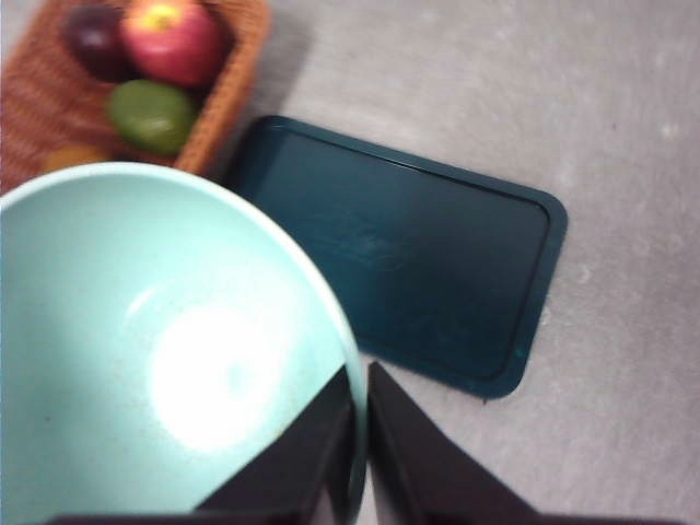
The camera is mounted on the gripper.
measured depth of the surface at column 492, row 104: 40.9cm
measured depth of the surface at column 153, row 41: 36.8cm
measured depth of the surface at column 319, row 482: 7.4cm
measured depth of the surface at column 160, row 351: 15.7cm
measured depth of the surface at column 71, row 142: 42.9cm
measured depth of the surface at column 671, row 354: 34.0cm
